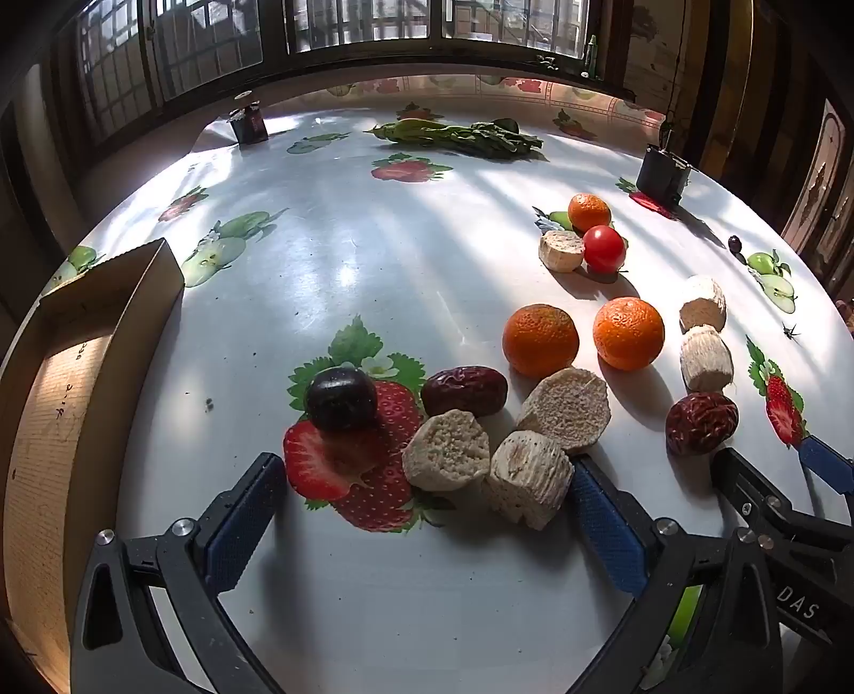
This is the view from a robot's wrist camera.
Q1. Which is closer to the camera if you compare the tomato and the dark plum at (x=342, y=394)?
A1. dark plum

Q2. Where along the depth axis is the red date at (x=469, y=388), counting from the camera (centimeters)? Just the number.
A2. 11.1

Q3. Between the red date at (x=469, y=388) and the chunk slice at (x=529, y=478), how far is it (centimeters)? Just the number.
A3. 3.8

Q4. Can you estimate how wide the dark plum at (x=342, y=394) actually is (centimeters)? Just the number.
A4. 2.6

